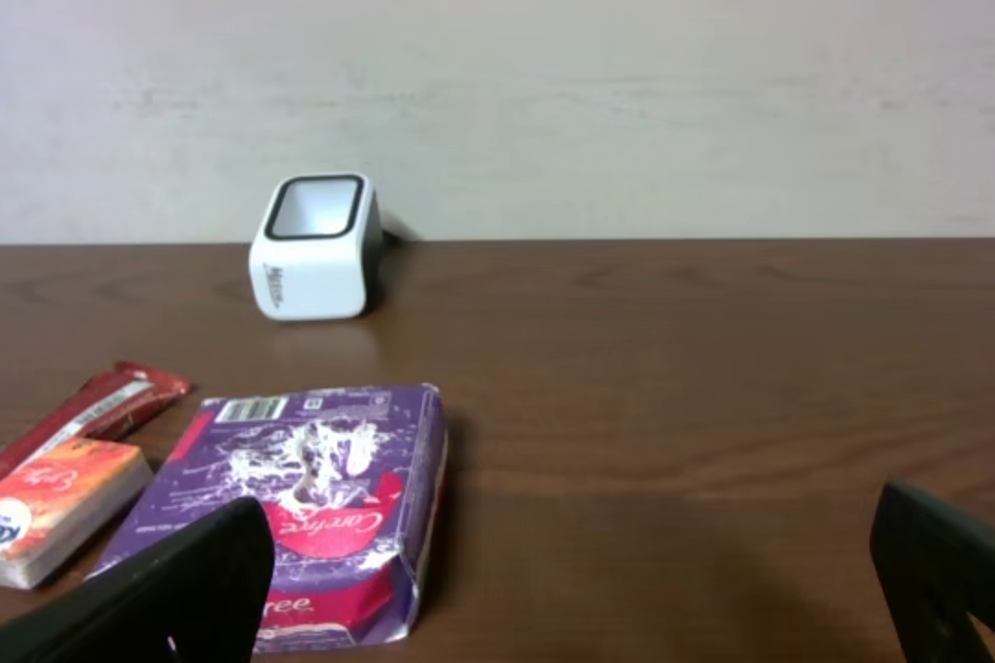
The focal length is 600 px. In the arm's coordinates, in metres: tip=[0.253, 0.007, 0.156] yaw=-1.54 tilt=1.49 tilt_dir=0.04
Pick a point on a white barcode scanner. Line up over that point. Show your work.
White barcode scanner: at (317, 240)
Where the gripper would land: below the image
Gap right in the image ≈ -0.195 m
Gap up in the image ≈ 0.369 m
Image right, in the arm's axes = (cos(yaw), sin(yaw)) = (cos(-1.54), sin(-1.54)) = (0.031, -1.000)
Image up, in the arm's axes = (-sin(yaw), cos(yaw)) = (1.000, 0.031)
Move = gap right × image right + gap up × image up = -0.195 × (0.031, -1.000) + 0.369 × (1.000, 0.031) = (0.363, 0.206) m
Goal = tip + move = (0.253, 0.007) + (0.363, 0.206) = (0.616, 0.213) m
Length of the move = √(0.363² + 0.206²) = 0.417 m
Lined up already (within 0.02 m)? 0.417 ≥ 0.02, so no
